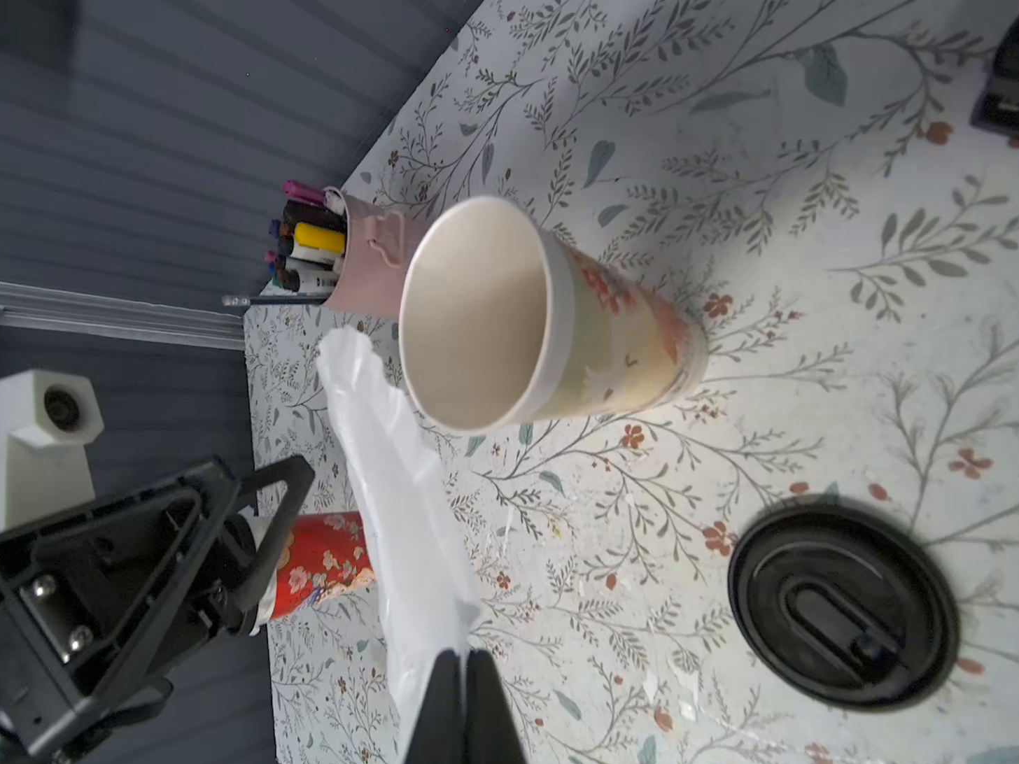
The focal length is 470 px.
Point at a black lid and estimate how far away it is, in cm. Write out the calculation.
Location: (838, 596)
Opposite edges: (797, 688), (889, 526)
Apparent size = sqrt((889 - 797)^2 + (688 - 526)^2) = 186 px
Real size: about 8.5 cm
Depth = focal length * real size / apparent size = 470 * 8.5 / 186 = 21.5 cm
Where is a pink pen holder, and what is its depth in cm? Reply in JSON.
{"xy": [386, 234], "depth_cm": 39.5}
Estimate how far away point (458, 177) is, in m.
0.456
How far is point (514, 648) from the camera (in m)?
0.390
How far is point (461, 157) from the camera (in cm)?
45.2
